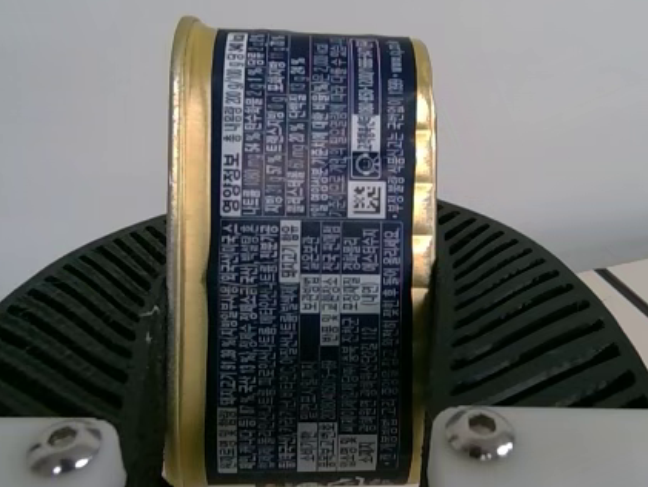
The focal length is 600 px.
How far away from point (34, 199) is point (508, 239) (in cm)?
36.9

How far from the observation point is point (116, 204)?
0.432m

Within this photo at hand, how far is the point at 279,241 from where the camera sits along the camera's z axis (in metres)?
0.103

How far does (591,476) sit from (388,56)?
73 mm

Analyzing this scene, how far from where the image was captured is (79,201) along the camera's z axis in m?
0.418

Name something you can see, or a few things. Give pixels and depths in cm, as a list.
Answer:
- can (314, 251): 10.3 cm

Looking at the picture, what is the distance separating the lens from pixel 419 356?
0.347 feet

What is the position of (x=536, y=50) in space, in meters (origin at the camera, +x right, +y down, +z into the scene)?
(0.179, -0.163, 0.491)

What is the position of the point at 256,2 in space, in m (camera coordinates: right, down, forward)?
(-0.044, -0.156, 0.382)

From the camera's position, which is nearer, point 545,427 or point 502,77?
point 545,427

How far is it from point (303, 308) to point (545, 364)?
0.040m

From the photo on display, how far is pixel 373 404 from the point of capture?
4.17 inches

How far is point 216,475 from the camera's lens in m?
0.106

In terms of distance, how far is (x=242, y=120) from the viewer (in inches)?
4.01

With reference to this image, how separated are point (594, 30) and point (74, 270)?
1.689 ft

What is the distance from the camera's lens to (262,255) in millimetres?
103

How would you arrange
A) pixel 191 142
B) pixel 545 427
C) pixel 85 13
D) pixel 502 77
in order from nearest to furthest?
pixel 545 427 → pixel 191 142 → pixel 85 13 → pixel 502 77

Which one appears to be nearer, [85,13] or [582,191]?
[85,13]
